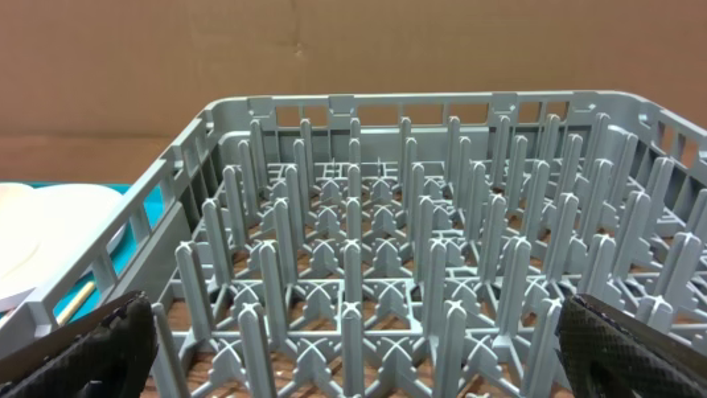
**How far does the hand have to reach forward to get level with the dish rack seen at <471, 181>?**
~29.7 centimetres

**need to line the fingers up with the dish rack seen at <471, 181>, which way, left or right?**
right

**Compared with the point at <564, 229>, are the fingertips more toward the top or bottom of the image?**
bottom

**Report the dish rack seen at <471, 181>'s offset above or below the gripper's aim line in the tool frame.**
12.2 centimetres down

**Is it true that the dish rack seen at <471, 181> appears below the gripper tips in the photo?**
no

